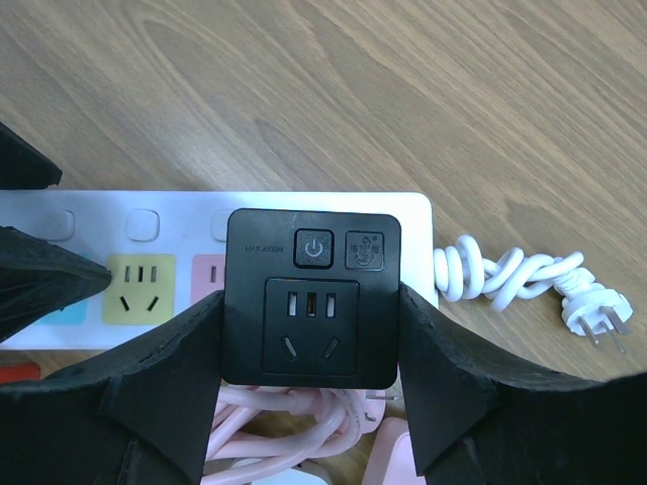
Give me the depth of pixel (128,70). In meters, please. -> about 0.239 meters
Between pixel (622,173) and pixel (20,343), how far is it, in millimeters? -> about 344 millimeters
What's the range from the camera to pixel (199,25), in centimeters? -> about 24.4 centimeters
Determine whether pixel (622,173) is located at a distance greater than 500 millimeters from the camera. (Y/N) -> N
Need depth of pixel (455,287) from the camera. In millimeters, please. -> about 205 millimeters
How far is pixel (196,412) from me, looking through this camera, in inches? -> about 4.3 inches
